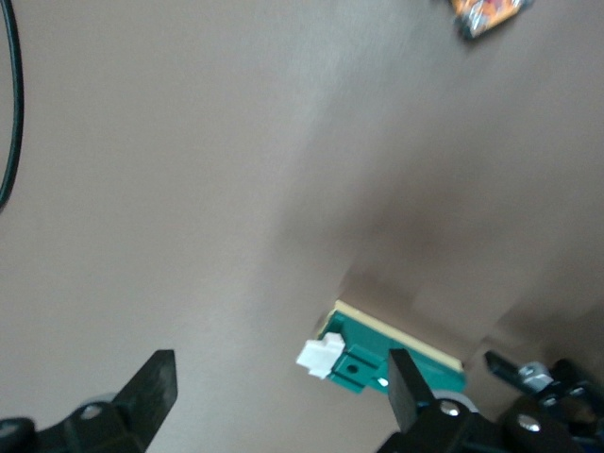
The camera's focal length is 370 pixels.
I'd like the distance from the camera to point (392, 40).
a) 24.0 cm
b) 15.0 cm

a

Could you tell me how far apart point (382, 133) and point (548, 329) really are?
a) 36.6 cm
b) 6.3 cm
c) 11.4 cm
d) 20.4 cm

d

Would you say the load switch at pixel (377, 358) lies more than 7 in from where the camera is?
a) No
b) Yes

b

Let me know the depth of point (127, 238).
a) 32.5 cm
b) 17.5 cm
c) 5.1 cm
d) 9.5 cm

a

